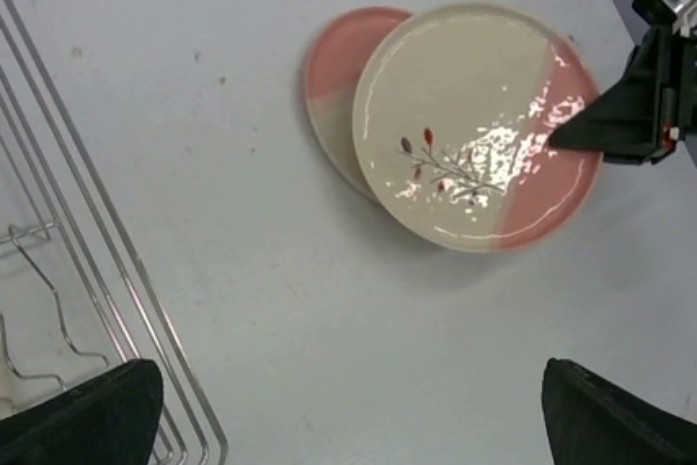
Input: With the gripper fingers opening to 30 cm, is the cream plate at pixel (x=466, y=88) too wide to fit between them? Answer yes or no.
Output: No
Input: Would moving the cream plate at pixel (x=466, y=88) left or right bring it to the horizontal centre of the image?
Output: Left
